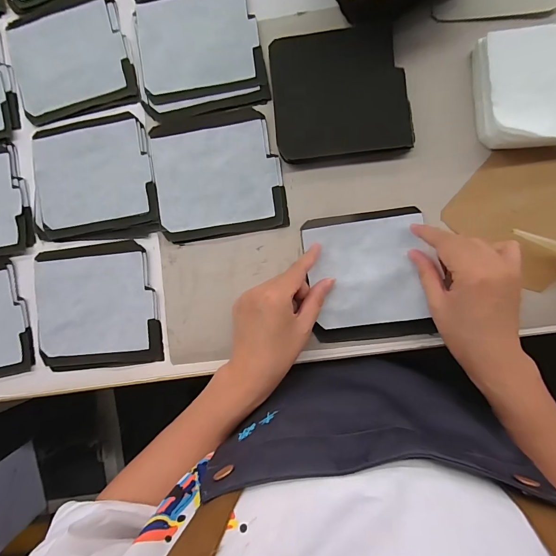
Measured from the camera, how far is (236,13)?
1.223 ft

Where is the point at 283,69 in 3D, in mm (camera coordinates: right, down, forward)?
(6, -219, 358)

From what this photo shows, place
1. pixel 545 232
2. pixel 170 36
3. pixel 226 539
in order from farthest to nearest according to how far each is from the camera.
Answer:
pixel 170 36 → pixel 545 232 → pixel 226 539

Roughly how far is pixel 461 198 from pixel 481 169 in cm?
3.6

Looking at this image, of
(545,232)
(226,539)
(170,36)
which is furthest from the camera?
(170,36)

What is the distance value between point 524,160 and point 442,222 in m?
0.106

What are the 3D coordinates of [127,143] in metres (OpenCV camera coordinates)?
(-0.169, -0.152, 0.388)

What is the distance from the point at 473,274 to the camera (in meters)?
0.284

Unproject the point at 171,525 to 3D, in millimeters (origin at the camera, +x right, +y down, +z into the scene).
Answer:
(-69, 160, 230)

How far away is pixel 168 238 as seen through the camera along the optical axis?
0.382 metres

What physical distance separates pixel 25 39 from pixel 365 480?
56.5cm

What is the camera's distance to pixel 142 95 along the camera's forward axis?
38.7 cm

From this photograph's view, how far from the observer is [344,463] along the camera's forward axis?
22.9 cm

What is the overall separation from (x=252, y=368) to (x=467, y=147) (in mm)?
312

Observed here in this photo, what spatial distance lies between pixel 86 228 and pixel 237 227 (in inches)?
6.91

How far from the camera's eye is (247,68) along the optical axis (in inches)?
14.72

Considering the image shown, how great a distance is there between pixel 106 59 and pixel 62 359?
34.3 centimetres

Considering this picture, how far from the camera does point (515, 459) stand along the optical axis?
0.256 m

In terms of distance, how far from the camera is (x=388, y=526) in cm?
20.3

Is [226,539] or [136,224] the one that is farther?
[136,224]

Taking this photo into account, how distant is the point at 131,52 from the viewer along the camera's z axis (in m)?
0.389

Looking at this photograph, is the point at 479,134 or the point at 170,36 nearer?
the point at 479,134
